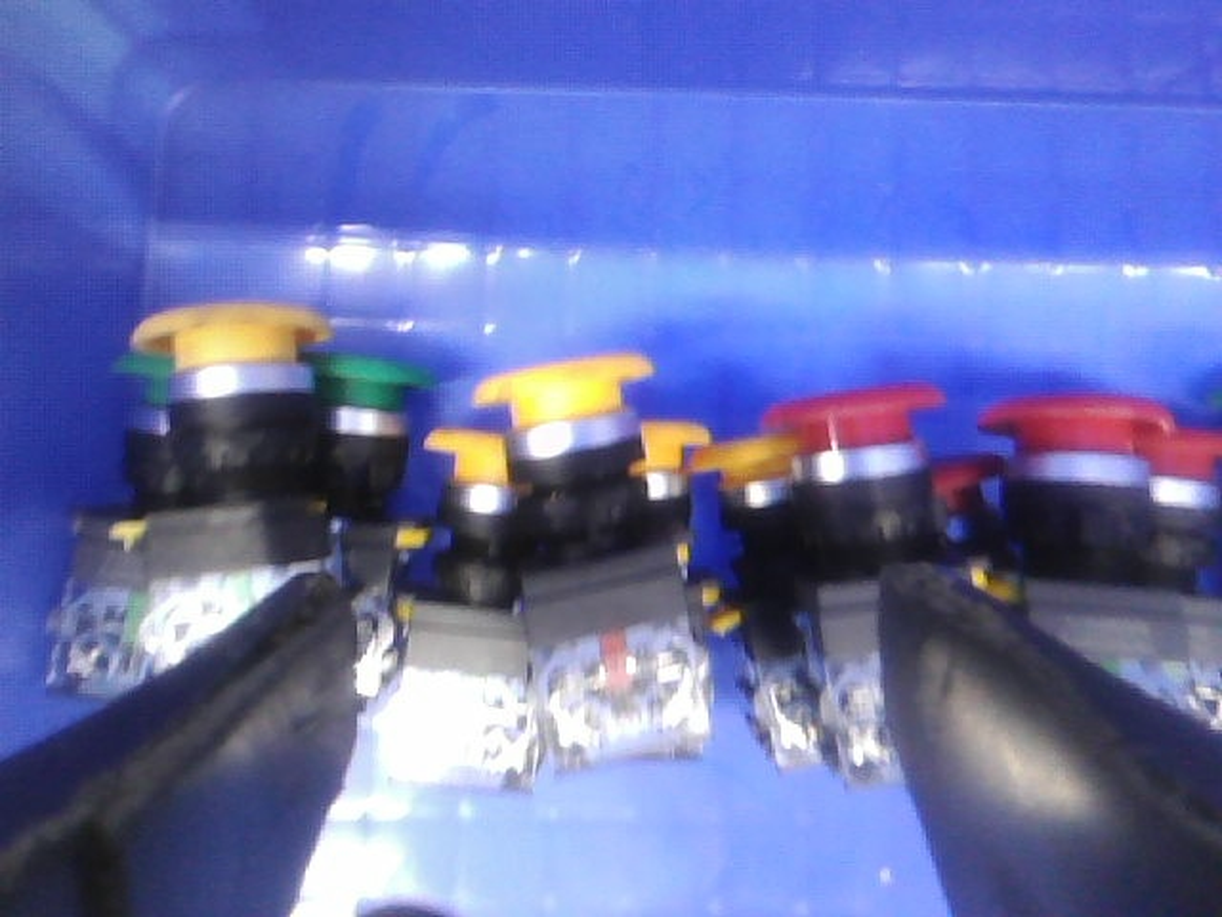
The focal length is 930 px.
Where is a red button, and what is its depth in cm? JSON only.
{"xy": [854, 419], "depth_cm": 19.2}
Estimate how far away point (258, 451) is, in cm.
18.9
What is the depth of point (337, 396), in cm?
21.3
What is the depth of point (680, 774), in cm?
24.2
